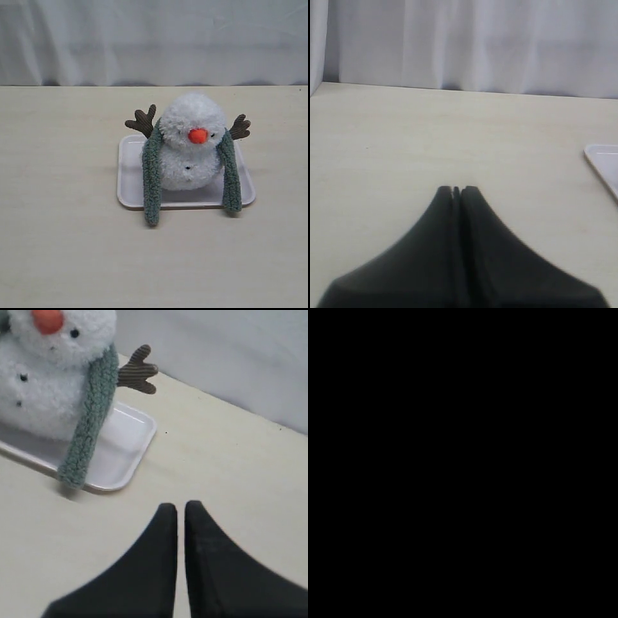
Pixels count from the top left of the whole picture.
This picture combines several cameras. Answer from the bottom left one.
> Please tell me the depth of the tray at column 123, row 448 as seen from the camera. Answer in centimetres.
Its depth is about 43.3 centimetres.
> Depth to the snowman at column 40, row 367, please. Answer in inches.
Roughly 12.5 inches.
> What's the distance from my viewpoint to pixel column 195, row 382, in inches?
Close to 27.8 inches.
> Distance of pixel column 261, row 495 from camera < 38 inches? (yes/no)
yes
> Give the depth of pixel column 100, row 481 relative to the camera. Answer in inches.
Around 14.6 inches.
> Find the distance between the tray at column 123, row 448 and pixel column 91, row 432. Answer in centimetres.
I'd say 11.3 centimetres.
